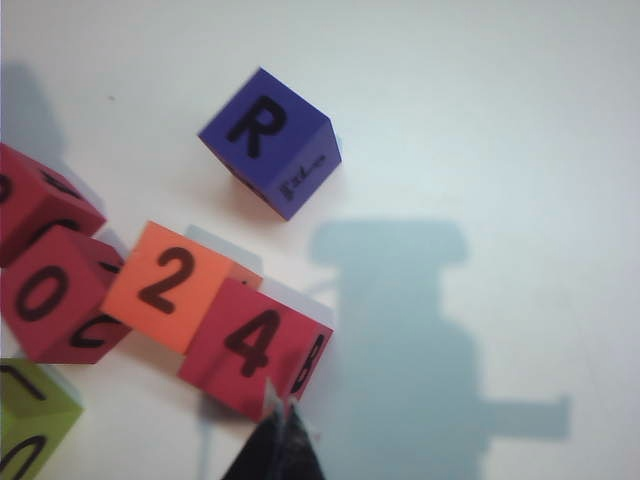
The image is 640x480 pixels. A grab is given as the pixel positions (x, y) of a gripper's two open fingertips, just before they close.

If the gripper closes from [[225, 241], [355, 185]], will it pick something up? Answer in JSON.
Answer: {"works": false, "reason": "slips"}

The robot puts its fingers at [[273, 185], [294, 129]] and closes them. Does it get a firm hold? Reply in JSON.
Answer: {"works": false, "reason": "too_narrow"}

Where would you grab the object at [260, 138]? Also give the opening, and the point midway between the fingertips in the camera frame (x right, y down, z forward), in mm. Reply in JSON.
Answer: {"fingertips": [[236, 205], [322, 104]], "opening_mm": 77, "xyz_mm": [-26, -48, 261]}

